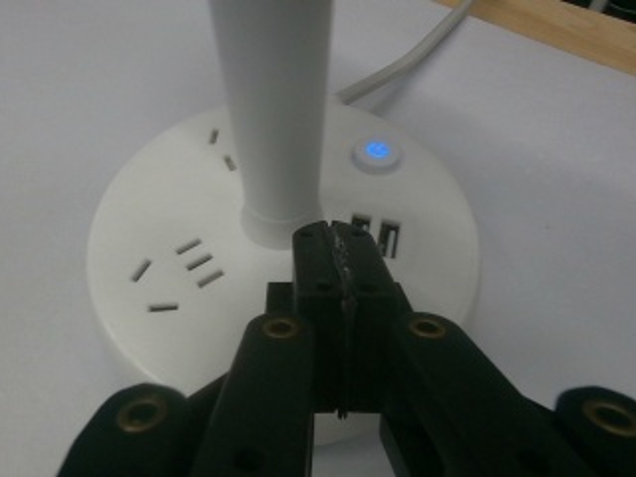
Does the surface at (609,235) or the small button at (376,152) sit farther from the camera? surface at (609,235)
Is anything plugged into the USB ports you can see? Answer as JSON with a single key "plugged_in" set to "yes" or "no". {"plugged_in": "no"}
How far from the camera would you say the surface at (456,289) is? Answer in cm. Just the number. 11.8
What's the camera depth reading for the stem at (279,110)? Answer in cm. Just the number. 8.8
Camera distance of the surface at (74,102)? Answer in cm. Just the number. 20.2
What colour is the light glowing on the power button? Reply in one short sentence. The light is blue.
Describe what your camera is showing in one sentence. My closed black gripper is in front of a round white base with power sockets, USB ports, a lit button and an upright post, all resting on a pale surface.
